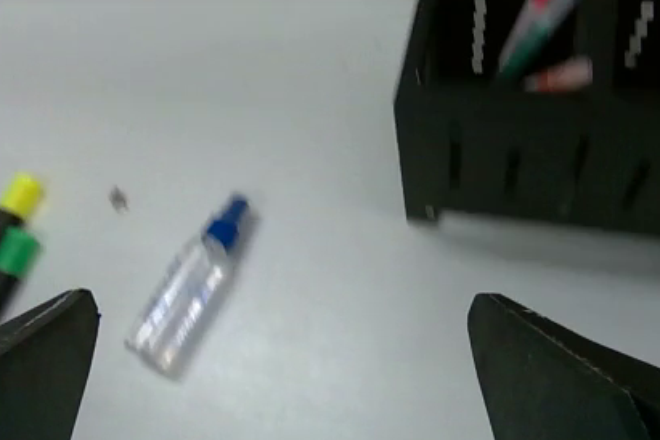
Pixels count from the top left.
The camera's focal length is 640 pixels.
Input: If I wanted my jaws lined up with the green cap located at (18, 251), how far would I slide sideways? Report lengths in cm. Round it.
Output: 20 centimeters to the left.
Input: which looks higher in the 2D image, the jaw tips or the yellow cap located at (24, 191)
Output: The yellow cap located at (24, 191) is higher in the 2D image.
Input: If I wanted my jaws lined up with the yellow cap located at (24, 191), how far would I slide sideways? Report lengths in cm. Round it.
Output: 21 centimeters to the left.
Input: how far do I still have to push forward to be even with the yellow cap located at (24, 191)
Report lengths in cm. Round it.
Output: About 26 centimeters.
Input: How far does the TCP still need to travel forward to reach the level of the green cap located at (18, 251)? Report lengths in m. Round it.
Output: It's 0.21 meters.
